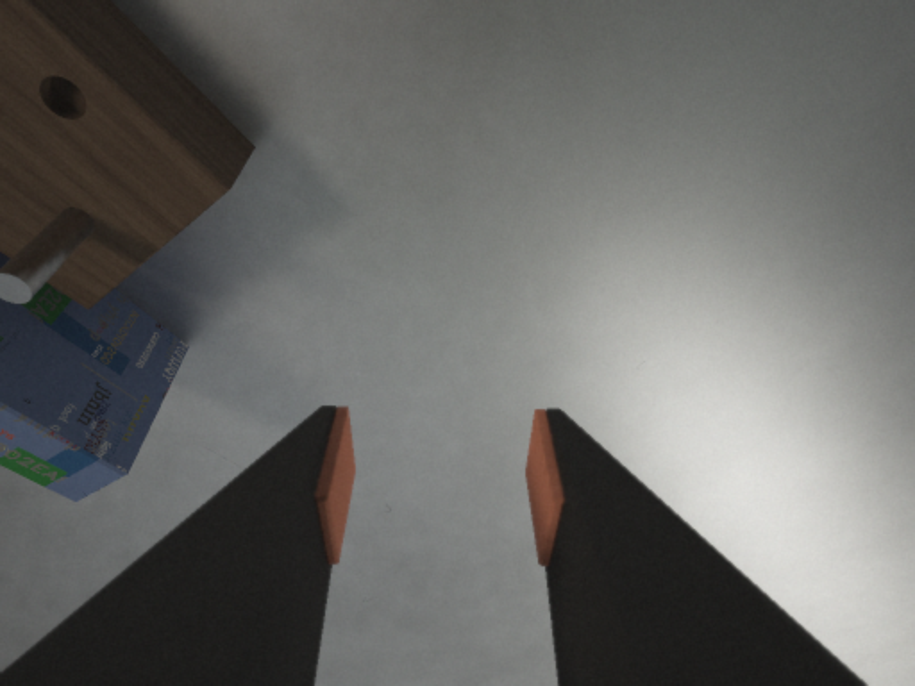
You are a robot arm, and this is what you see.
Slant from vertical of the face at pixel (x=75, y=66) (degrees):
90
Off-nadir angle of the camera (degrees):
40
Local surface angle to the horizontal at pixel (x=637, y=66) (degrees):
0
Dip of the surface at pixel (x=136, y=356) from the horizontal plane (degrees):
90
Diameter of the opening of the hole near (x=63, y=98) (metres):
0.01
